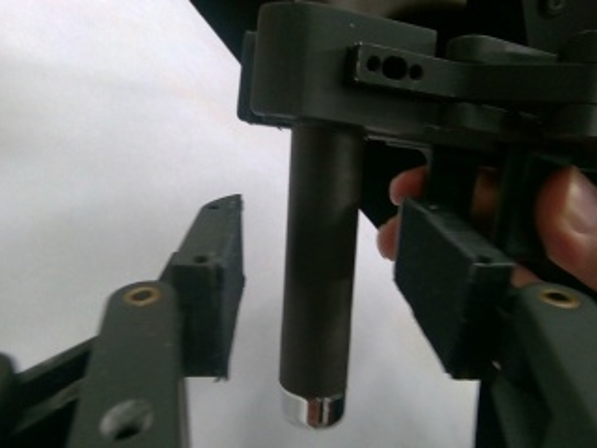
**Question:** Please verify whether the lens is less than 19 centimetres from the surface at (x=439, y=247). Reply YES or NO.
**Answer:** YES.

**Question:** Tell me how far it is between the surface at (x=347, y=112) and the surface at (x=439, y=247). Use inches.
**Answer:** ~1.3 inches.

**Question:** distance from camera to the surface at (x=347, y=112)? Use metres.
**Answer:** ~0.078 metres.

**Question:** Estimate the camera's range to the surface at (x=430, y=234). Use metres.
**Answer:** ~0.091 metres.

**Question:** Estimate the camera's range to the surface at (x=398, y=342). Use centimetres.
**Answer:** ~30.1 centimetres.

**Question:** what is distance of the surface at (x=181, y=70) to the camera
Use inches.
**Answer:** ~12.5 inches.

